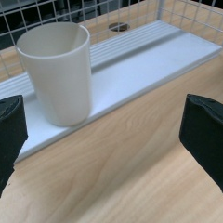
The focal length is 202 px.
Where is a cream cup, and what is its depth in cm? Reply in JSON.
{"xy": [59, 73], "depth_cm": 19.2}
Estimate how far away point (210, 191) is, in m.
0.204
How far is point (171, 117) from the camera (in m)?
0.273
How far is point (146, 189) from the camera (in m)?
0.209
